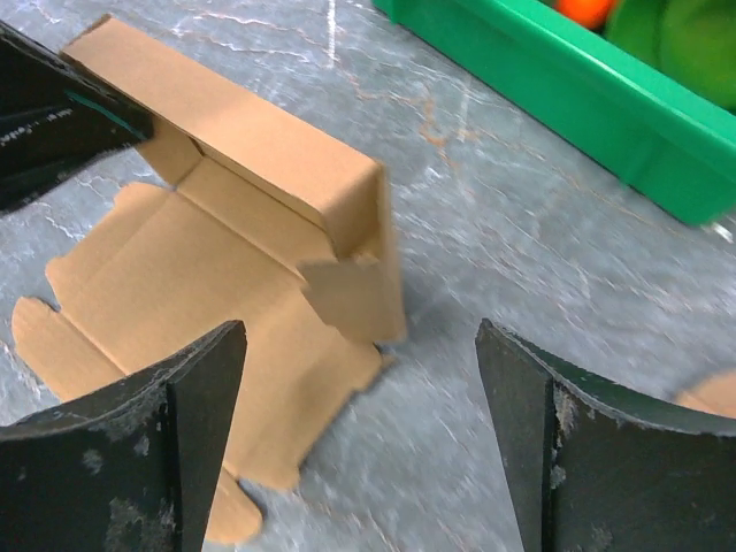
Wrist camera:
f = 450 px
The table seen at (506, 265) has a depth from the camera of 20.0 cm.
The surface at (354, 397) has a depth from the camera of 18.6 cm.
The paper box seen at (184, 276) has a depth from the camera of 21.5 cm.
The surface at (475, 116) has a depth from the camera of 23.1 cm.
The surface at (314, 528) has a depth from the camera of 17.0 cm.
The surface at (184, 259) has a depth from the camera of 21.8 cm.
